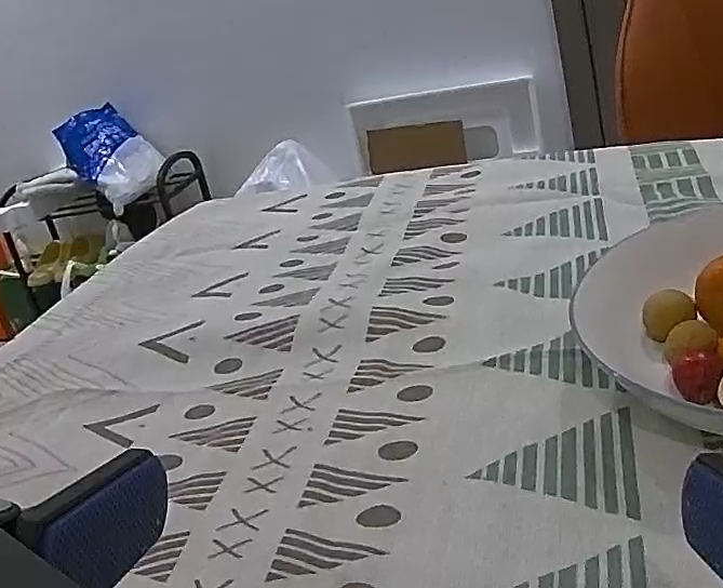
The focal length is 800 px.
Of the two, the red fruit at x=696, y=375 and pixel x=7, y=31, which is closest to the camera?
the red fruit at x=696, y=375
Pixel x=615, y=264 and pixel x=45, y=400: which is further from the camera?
pixel x=45, y=400
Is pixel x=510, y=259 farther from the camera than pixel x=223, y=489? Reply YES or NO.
YES
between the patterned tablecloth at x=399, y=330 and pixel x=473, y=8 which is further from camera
pixel x=473, y=8
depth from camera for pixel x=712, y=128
roughly 32.7 inches
